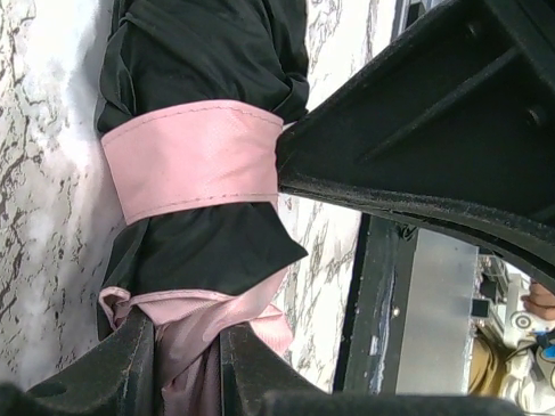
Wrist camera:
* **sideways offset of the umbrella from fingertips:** 0.4 cm right
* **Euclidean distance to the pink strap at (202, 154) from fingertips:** 5.2 cm
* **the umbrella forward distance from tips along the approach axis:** 3.9 cm
